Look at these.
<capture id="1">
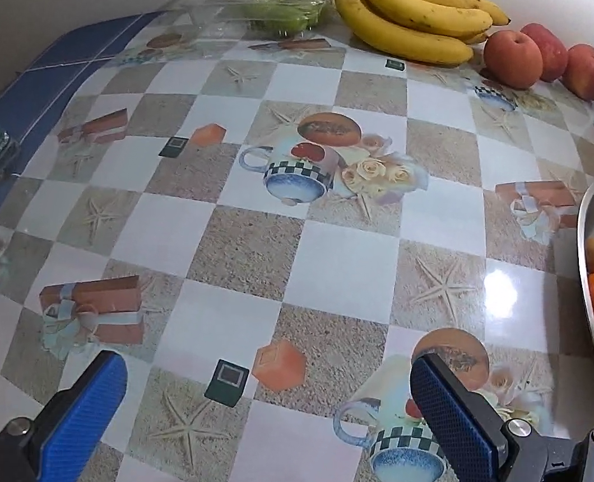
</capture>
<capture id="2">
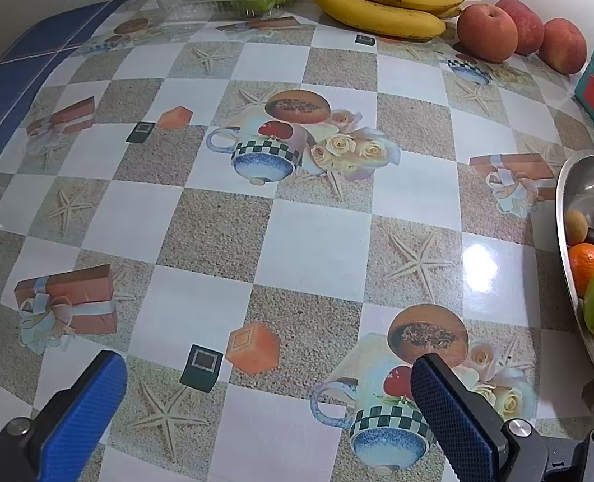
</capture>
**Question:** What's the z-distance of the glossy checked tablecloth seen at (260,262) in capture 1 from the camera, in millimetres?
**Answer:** The depth of the glossy checked tablecloth seen at (260,262) in capture 1 is 224 millimeters.

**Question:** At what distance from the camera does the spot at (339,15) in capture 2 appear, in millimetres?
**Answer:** The depth of the spot at (339,15) in capture 2 is 320 millimeters.

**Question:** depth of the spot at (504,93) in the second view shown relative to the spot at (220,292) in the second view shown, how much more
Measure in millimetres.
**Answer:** The extra depth of the spot at (504,93) in the second view shown over the spot at (220,292) in the second view shown is 85 millimeters.

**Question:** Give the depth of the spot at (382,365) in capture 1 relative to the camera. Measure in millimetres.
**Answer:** The depth of the spot at (382,365) in capture 1 is 188 millimeters.

